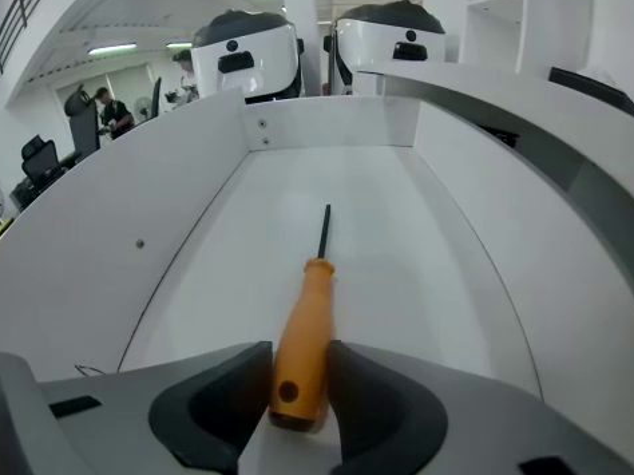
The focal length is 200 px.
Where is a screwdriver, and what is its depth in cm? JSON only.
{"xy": [301, 356], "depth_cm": 9.8}
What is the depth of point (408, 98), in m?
0.261
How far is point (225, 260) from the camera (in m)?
0.175
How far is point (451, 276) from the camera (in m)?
0.136
